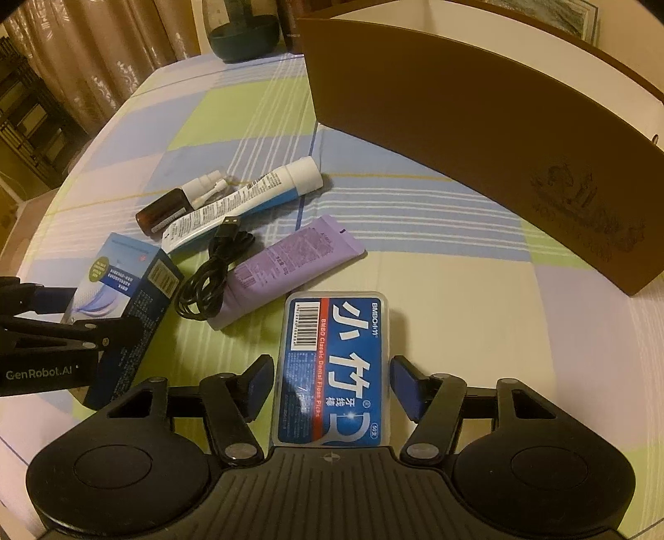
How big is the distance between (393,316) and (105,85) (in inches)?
77.31

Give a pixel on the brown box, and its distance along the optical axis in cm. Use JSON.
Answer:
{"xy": [477, 137], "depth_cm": 17.9}

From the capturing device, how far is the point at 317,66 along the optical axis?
0.215 meters

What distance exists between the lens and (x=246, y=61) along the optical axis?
0.398m

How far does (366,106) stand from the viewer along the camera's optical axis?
0.736 ft

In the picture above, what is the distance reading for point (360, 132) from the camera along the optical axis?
0.840ft

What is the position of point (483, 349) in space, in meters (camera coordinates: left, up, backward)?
(-0.091, -0.036, -0.166)

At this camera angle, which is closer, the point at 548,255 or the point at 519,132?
the point at 519,132

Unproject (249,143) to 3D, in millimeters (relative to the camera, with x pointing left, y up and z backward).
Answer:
(82, 146, -282)

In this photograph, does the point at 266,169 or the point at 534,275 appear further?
the point at 266,169

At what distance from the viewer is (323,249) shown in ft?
0.653

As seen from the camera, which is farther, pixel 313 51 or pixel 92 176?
pixel 92 176

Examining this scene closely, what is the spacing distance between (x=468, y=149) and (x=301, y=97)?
221 mm

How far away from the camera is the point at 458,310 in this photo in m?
0.180

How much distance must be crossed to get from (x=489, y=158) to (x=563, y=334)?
0.432 feet

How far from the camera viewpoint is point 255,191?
222 millimetres

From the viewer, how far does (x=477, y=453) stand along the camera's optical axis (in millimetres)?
53

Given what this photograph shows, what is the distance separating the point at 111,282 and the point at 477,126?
267mm
